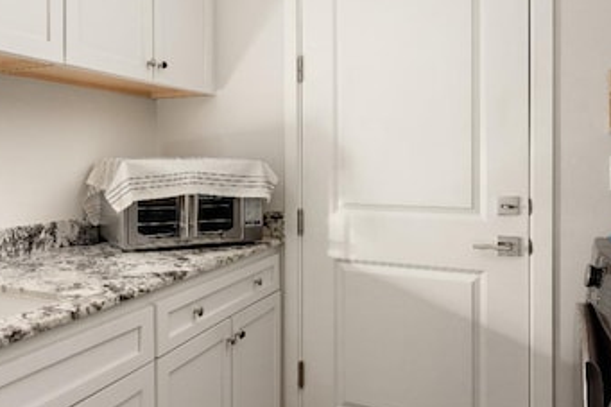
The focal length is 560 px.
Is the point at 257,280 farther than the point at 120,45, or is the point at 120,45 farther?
the point at 257,280

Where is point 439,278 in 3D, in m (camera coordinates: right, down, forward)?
(0.45, 0.26, 2.11)

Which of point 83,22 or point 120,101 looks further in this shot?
point 120,101

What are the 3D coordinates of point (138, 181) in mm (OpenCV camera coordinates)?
(-547, -70, 1788)

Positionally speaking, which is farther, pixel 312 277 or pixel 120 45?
pixel 312 277

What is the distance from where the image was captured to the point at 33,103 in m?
1.74

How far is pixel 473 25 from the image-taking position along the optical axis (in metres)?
2.01

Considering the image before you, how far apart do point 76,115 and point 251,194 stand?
705 millimetres

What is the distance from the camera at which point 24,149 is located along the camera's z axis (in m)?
1.71

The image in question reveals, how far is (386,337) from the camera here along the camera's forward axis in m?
2.19

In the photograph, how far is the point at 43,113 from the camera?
179 cm

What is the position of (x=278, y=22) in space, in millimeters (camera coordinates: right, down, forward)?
(-111, -722, 2222)

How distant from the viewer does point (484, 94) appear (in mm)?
2018

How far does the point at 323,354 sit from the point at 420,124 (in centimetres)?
94

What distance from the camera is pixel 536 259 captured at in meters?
2.00

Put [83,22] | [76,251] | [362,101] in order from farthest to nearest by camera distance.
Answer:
[362,101] → [76,251] → [83,22]

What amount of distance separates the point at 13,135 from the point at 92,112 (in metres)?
0.40

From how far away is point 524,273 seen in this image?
6.66 feet

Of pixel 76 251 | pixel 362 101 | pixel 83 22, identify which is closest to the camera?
pixel 83 22

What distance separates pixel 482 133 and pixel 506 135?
0.07 meters

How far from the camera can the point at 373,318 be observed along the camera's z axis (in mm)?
2199

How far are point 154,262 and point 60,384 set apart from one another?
569 mm

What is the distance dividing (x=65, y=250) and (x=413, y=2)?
1.50 m
